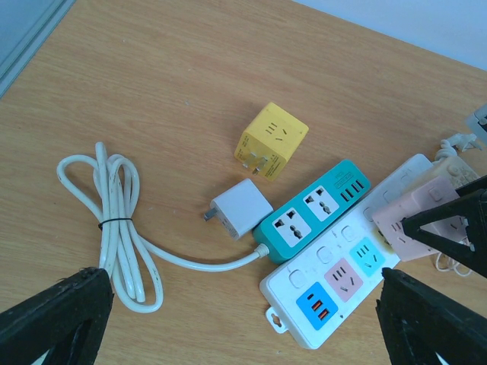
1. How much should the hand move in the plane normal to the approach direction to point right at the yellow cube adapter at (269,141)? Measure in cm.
It's 2.7 cm to the right and 3.2 cm down.
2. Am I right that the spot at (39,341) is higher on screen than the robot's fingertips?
No.
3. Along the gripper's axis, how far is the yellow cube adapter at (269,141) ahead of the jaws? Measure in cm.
24.3 cm ahead.
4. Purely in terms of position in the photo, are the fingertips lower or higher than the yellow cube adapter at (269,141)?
In the photo, the fingertips appear lower than the yellow cube adapter at (269,141).
